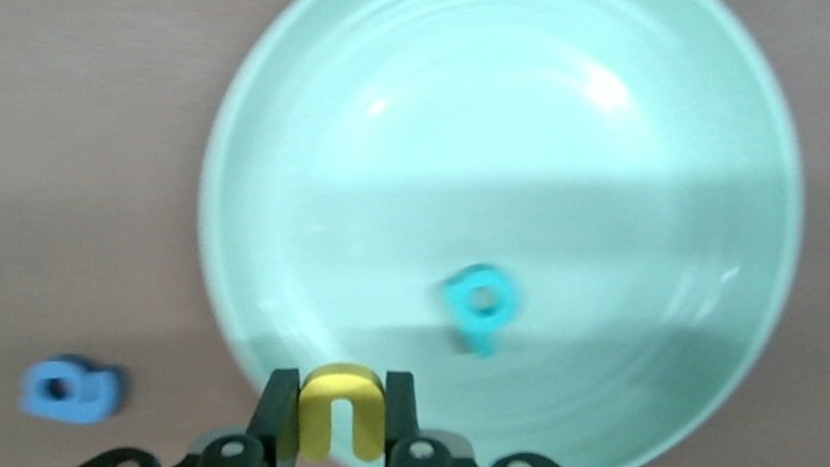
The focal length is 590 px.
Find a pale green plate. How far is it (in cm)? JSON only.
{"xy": [519, 94], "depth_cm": 21.2}
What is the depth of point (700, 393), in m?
0.206
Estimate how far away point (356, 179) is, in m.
0.215
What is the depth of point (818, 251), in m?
0.224
